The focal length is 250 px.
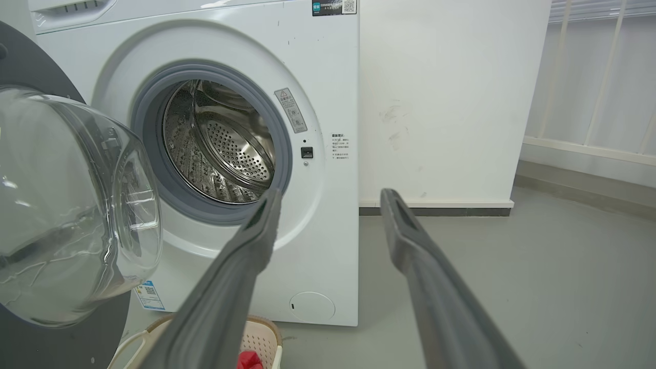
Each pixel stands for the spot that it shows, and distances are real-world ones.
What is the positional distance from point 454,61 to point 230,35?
828 mm

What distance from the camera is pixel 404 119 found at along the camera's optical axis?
100.4 centimetres

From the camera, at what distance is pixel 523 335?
0.615 m

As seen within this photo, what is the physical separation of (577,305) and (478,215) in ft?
1.613

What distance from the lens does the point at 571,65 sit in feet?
4.039

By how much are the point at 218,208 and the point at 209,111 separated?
17.22 inches

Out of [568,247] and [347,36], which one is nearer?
[347,36]

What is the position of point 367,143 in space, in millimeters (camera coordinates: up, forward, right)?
(159, 1049, 178)

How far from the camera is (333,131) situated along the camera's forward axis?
0.448m

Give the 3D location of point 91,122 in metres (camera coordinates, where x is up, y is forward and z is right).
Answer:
(0.079, 0.327, -0.309)

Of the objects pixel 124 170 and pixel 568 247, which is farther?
pixel 568 247

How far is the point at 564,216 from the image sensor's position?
1077 mm

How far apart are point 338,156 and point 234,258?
0.396m

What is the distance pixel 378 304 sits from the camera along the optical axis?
0.731m

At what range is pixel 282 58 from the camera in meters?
0.412

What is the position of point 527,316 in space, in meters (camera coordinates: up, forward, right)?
(-0.369, 0.660, 0.552)

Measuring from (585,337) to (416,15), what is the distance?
107.1cm

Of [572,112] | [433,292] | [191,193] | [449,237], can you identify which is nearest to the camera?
[433,292]

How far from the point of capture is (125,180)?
361 millimetres

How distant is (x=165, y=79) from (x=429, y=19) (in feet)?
2.847

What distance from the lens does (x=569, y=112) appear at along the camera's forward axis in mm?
1294

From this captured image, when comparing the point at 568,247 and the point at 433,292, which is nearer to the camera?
the point at 433,292

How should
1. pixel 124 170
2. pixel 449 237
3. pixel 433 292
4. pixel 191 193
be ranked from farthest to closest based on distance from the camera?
pixel 449 237
pixel 191 193
pixel 124 170
pixel 433 292
